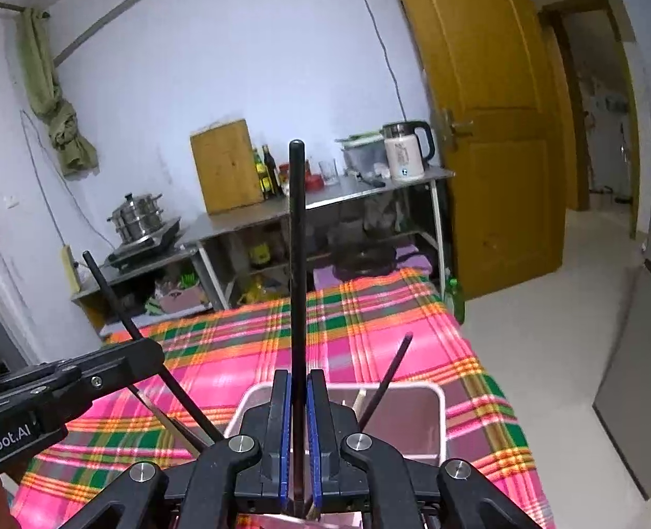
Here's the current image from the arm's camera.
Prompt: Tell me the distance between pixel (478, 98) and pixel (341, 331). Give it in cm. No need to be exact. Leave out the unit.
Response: 130

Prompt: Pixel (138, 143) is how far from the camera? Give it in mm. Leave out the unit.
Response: 1418

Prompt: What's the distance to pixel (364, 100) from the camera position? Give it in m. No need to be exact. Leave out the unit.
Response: 1.49

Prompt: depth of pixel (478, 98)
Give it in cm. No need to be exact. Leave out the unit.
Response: 119

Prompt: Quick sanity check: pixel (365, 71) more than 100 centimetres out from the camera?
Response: yes

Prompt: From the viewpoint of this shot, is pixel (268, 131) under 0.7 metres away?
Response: no

